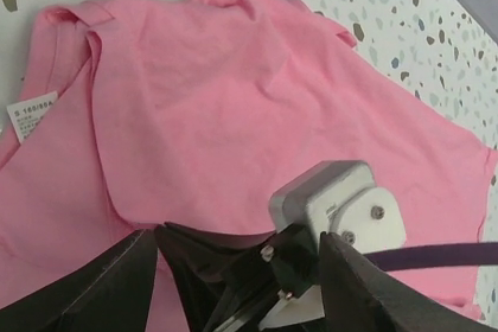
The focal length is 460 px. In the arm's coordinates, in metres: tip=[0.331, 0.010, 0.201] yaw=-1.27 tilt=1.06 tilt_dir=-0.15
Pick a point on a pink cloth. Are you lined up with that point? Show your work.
Pink cloth: at (199, 101)
Where the gripper would land if lowered straight down: (61, 212)
Offset right in the picture ≈ 0.104 m
Offset up in the picture ≈ 0.085 m
Picture right, in the arm's axes = (cos(yaw), sin(yaw)) = (cos(-1.27), sin(-1.27)) = (0.296, -0.955)
Picture up, in the arm's axes = (-sin(yaw), cos(yaw)) = (0.955, 0.296)
Move = offset right × picture right + offset up × picture up = 0.104 × (0.296, -0.955) + 0.085 × (0.955, 0.296) = (0.112, -0.074) m
New position = tip + move = (0.331, 0.010) + (0.112, -0.074) = (0.443, -0.064) m
Distance to move = √(0.112² + (-0.074)²) = 0.134 m
Lined up (within 0.02 m)? 0.134 ≥ 0.02, so no
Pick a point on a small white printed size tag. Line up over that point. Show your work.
Small white printed size tag: at (25, 113)
Where the gripper would land if lowered straight down: (61, 212)
Offset right in the picture ≈ -0.025 m
Offset up in the picture ≈ 0.060 m
Picture right, in the arm's axes = (cos(yaw), sin(yaw)) = (cos(-1.27), sin(-1.27)) = (0.296, -0.955)
Picture up, in the arm's axes = (-sin(yaw), cos(yaw)) = (0.955, 0.296)
Move = offset right × picture right + offset up × picture up = -0.025 × (0.296, -0.955) + 0.060 × (0.955, 0.296) = (0.050, 0.042) m
New position = tip + move = (0.331, 0.010) + (0.050, 0.042) = (0.381, 0.052) m
Distance to move = √(0.050² + 0.042²) = 0.065 m
Lined up already (within 0.02 m)? 0.065 ≥ 0.02, so no
